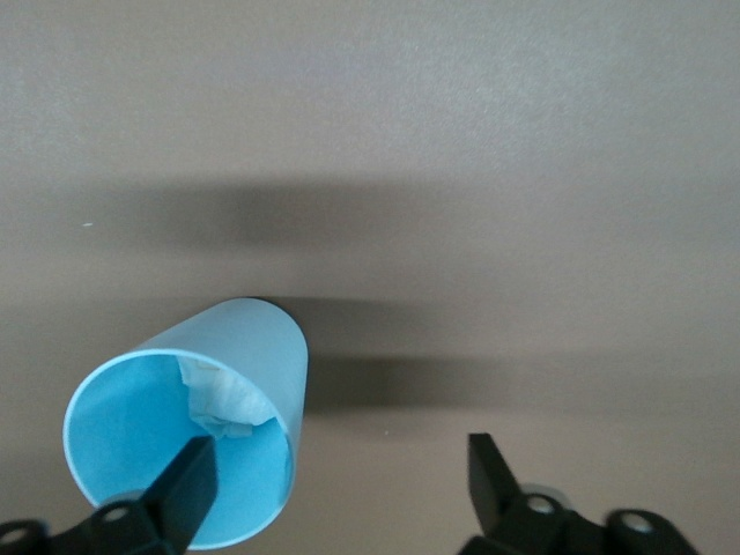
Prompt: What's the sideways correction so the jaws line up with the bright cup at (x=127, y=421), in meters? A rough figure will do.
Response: It's 0.09 m to the left.

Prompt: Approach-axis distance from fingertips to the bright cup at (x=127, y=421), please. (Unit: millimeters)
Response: Close to 15 mm.

